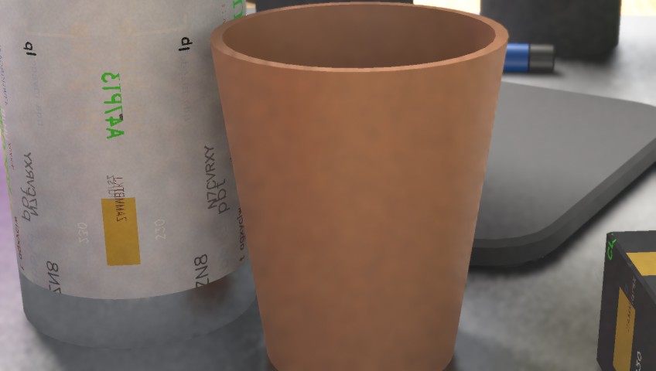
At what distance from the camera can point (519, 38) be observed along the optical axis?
587 mm

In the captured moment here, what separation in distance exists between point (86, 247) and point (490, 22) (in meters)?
0.119

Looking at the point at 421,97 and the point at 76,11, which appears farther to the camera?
the point at 76,11

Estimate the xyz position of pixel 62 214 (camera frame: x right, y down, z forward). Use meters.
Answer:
(-0.069, 0.008, 0.291)

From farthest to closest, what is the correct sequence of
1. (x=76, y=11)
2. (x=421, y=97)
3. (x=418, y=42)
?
(x=418, y=42) > (x=76, y=11) > (x=421, y=97)

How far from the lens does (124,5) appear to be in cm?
27.0

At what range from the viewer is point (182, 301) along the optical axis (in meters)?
0.302

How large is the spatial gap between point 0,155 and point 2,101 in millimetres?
165

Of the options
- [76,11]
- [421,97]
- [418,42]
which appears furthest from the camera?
[418,42]

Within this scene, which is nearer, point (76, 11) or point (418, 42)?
point (76, 11)

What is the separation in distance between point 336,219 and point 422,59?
65 millimetres

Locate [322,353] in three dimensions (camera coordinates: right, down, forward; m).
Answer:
(-0.001, 0.041, 0.276)

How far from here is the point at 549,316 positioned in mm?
316

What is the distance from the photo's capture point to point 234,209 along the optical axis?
0.307 meters

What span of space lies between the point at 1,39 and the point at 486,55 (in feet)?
0.402

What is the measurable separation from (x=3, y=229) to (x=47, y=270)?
8.8 centimetres

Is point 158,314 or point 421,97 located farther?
point 158,314

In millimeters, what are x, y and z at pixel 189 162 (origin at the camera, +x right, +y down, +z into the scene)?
(-36, -6, 290)

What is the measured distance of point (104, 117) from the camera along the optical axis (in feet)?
0.916

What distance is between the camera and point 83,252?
293 mm

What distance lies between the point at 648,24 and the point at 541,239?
0.344 m

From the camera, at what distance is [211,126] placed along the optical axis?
0.959 feet

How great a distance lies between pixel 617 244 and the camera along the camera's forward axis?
271 mm
